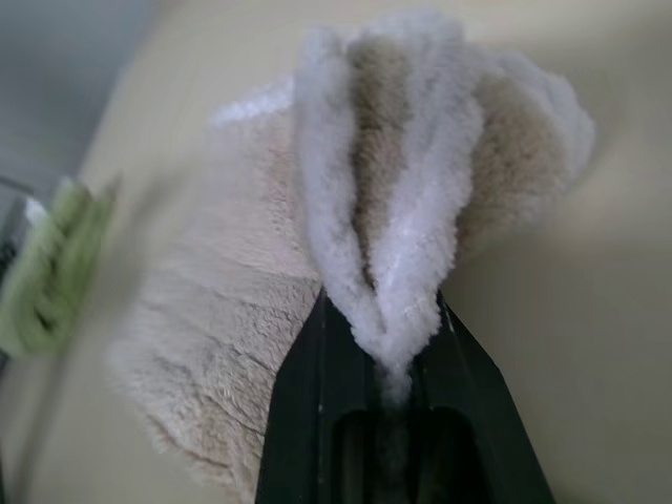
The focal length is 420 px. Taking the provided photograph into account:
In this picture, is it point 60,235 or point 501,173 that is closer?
point 501,173

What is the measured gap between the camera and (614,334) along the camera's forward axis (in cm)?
7.7

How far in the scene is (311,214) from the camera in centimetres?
6.7

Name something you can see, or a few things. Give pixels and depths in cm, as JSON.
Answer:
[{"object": "green cloth", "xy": [47, 264], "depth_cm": 35.7}, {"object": "towel", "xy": [389, 221], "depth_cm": 6.5}]

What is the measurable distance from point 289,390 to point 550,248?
5.7 cm

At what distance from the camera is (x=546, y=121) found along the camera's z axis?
8.0 centimetres

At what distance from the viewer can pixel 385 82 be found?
68mm

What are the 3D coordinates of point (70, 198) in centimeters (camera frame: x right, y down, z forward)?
(-24.4, -4.9, 37.9)

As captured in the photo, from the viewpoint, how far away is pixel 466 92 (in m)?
0.063

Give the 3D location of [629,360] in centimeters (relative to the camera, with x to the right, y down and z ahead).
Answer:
(5.4, 2.0, 7.5)

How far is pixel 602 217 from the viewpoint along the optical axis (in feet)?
0.265

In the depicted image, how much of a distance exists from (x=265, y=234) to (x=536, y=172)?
7.0 cm

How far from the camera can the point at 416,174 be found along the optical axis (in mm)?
63

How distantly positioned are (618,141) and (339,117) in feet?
0.192

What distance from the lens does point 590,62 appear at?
0.089 metres

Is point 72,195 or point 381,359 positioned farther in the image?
point 72,195
